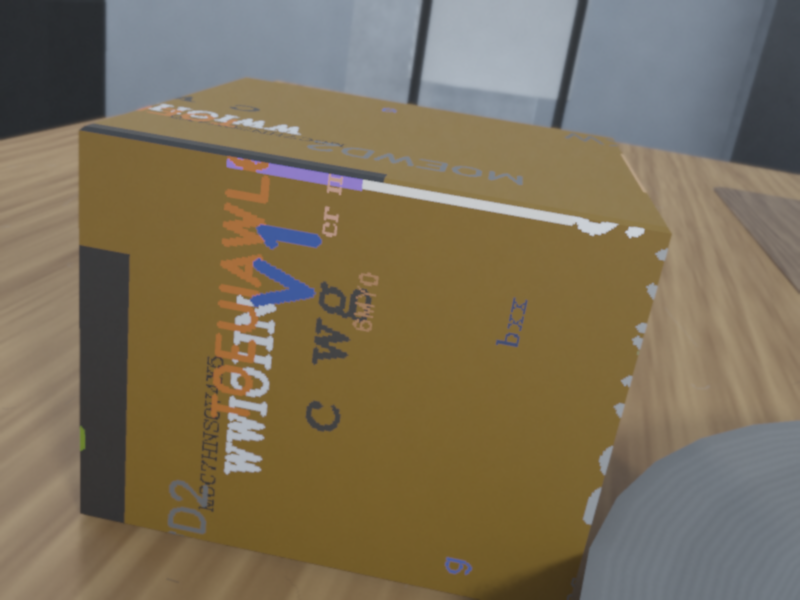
> What's the distance from my viewpoint to the box at pixel <359, 332>? [inches] No need to be exact.
6 in
> Could you estimate how far the spot at <353, 32> is from the camera? [inches] No need to be exact.
95 in
> distance from camera to the spot at <424, 191>? [inches] No need to be exact.
6 in
> Less than 4 in from the camera: is that where the spot at <319, 232> is? Yes or no?
No
> How far back from the lens is the spot at <399, 205>? [inches] No need to be exact.
6 in
> Work out how far the spot at <579, 554> is from the camera's viewpoint. [inches] No need to be exact.
6 in
> Checking: how far is the spot at <410, 25> from my camera right now? [inches] No need to be exact.
94 in
